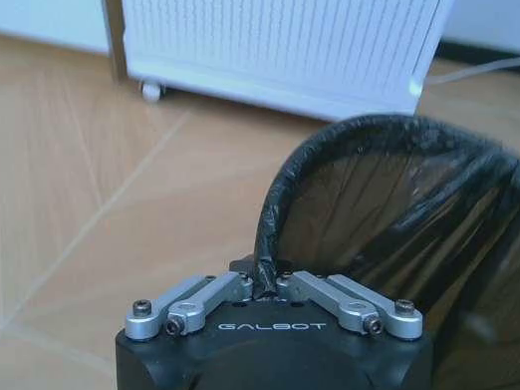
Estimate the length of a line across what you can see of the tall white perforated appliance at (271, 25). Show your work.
True size ≈ 54.4 cm
Opposite edges: (126, 25), (442, 25)
Apparent size = 442 − 126 = 316 px
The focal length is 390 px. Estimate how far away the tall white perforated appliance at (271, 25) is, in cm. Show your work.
Depth = focal length × true size ÷ apparent size = 390 × 54.4 ÷ 316 = 67.1 cm
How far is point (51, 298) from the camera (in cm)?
48.3
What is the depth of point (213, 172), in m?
0.681
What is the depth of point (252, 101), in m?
0.749
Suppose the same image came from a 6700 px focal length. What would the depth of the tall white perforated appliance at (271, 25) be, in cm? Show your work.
Depth = focal length × true size ÷ apparent size = 6700 × 54.4 ÷ 316 = 1153.4 cm
